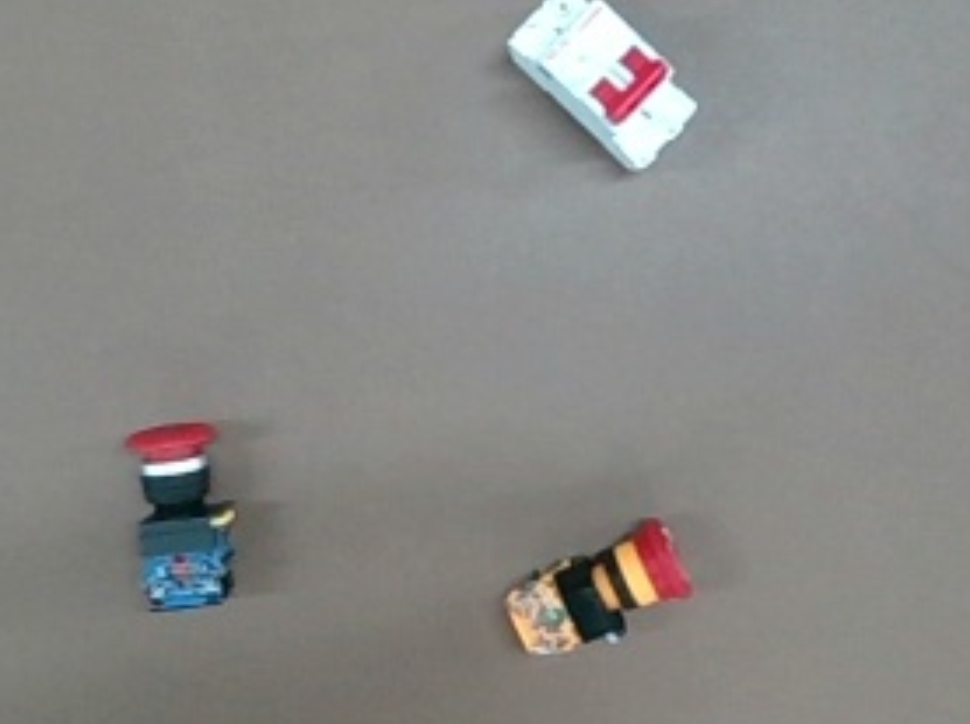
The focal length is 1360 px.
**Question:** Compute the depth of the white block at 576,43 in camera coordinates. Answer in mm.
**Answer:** 545 mm

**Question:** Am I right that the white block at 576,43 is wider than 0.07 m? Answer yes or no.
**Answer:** No

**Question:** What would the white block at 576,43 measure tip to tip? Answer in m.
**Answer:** 0.075 m

